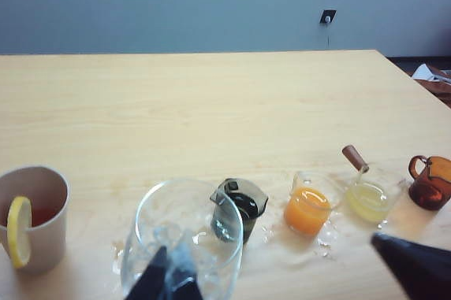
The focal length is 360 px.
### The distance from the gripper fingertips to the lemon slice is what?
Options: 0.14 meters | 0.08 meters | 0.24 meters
0.24 meters

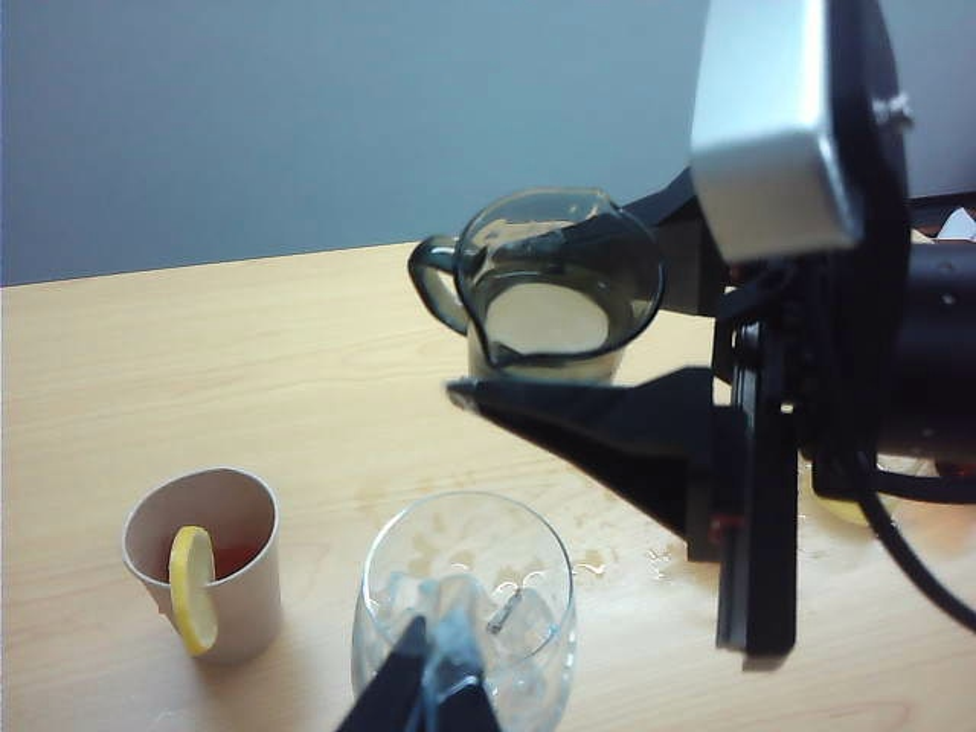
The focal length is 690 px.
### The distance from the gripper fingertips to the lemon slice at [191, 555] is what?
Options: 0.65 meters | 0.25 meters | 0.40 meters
0.25 meters

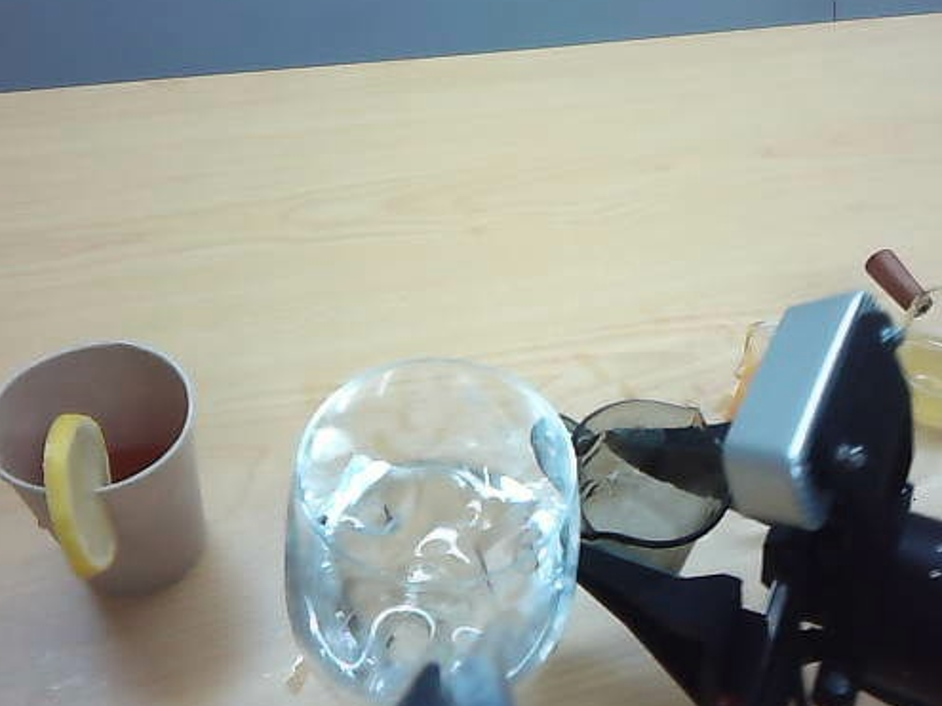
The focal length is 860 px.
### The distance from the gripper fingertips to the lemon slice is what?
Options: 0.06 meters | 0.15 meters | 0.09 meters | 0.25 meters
0.25 meters

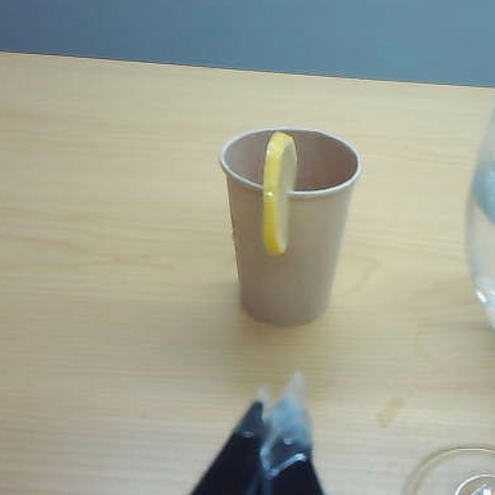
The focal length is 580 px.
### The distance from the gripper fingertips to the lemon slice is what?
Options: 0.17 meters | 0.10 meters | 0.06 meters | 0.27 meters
0.17 meters

